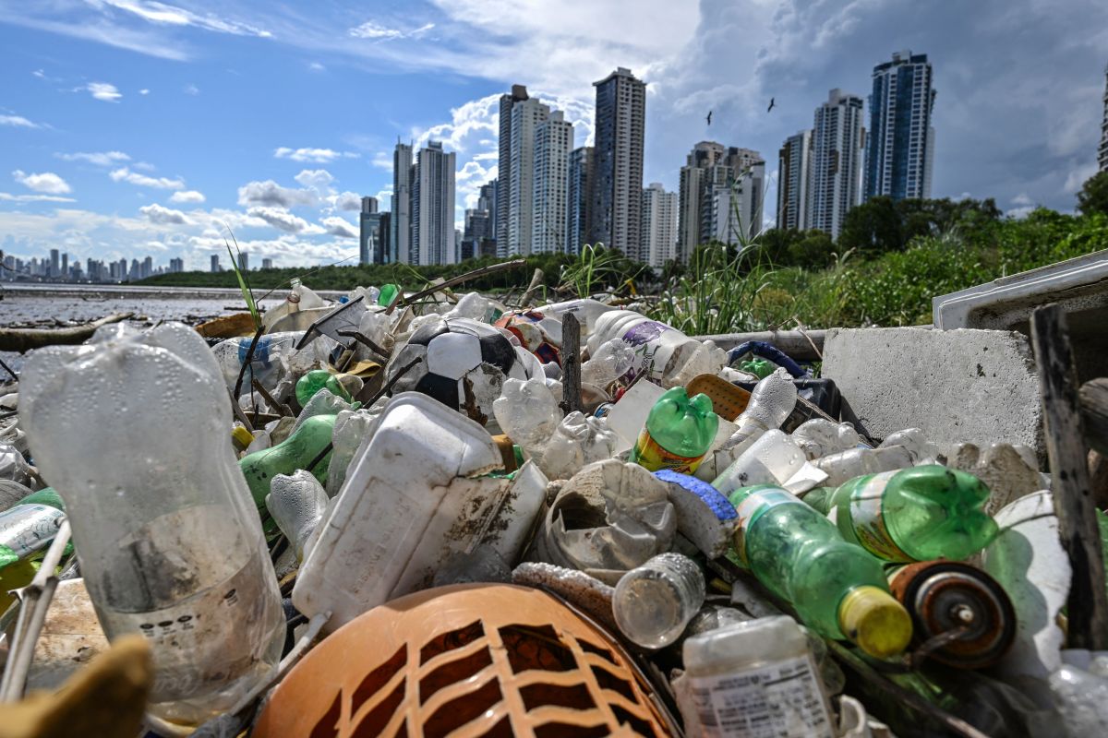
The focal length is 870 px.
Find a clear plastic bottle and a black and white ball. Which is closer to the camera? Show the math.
Clear plastic bottle: pixel (160, 509), depth: about 65.3 cm
Black and white ball: pixel (461, 364), depth: about 127.3 cm
Comparison: 65.3 < 127.3
Closer: clear plastic bottle
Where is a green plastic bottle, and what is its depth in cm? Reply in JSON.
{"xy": [818, 571], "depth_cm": 65.0}
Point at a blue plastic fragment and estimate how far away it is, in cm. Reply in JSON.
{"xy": [700, 493], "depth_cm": 78.8}
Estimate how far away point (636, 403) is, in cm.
113.6
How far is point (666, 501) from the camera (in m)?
0.801
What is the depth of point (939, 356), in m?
1.109
